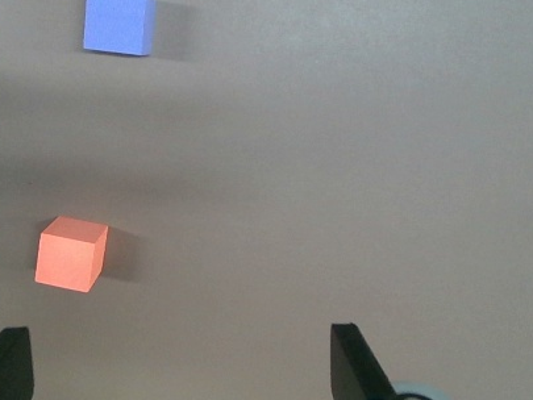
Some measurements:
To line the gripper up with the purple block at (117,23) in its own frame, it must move 145 millimeters up.
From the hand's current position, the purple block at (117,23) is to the left.
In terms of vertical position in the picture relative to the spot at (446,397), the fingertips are further up.
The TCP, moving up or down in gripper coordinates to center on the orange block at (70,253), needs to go 101 millimeters down.
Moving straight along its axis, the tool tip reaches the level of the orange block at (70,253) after 393 millimeters.
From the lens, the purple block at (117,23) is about 510 millimeters away.
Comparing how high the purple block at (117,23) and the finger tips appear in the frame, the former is higher.
